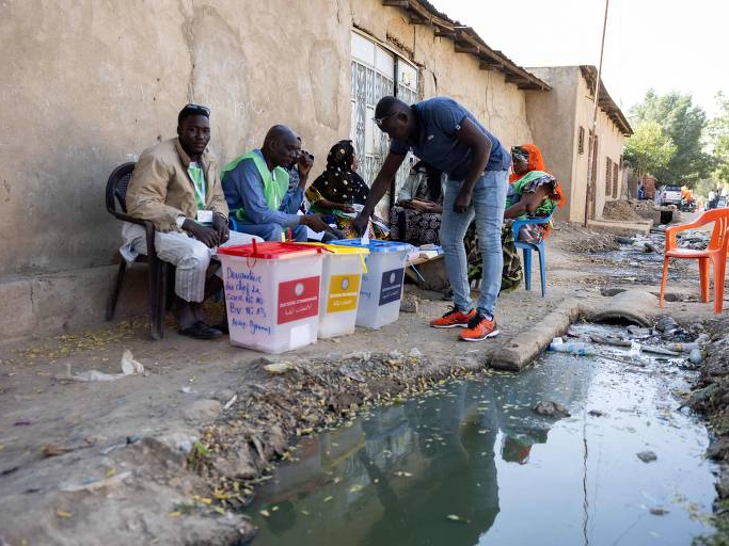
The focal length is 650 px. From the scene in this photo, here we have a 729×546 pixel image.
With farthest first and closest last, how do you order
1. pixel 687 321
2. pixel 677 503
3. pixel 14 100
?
1. pixel 687 321
2. pixel 14 100
3. pixel 677 503

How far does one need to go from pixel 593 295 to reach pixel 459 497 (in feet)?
14.1

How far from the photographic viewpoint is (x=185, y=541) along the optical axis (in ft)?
5.90

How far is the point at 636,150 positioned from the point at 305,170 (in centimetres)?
3673

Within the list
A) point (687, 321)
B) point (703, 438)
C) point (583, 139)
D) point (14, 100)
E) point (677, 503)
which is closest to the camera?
point (677, 503)

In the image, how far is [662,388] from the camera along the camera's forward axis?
11.3ft

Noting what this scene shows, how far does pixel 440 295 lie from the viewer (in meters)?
5.66

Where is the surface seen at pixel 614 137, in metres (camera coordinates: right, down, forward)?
(9.45, -5.15, 24.38)

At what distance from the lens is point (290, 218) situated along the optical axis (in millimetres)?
4206

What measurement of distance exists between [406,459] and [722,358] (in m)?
2.09

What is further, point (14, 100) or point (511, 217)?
point (511, 217)

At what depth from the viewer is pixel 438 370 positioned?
3.51m

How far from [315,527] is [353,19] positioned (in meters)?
5.70

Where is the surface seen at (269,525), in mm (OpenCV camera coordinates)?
(-290, 773, 2003)

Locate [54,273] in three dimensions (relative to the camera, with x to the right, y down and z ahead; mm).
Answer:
(-1688, 3, 3600)

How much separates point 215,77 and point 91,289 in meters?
1.80

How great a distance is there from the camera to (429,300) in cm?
552

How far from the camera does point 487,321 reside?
416 cm

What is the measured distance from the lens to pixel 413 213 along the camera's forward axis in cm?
583

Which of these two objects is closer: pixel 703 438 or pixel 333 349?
pixel 703 438

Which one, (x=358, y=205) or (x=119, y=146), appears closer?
(x=119, y=146)

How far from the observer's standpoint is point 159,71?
163 inches

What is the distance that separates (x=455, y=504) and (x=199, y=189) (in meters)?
2.50
